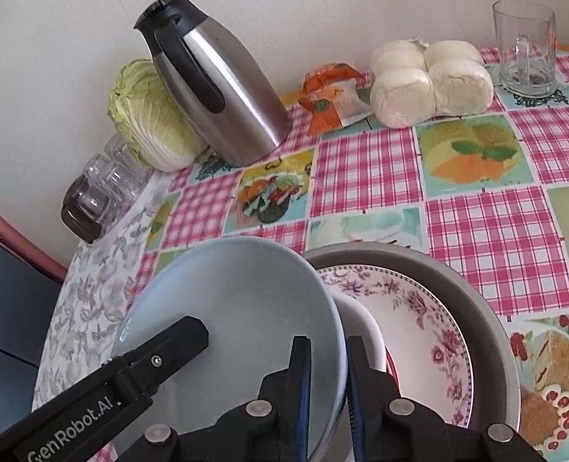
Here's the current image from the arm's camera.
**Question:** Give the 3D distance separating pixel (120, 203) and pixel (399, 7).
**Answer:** 610 millimeters

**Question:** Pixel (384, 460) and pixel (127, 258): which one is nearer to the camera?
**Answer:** pixel (384, 460)

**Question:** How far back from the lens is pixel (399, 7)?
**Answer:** 405 millimeters

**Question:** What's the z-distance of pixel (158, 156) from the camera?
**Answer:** 506 millimeters

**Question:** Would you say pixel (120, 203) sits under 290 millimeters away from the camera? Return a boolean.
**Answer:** false

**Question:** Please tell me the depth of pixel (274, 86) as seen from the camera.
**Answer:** 567 millimeters

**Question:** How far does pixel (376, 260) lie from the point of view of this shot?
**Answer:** 222 millimeters

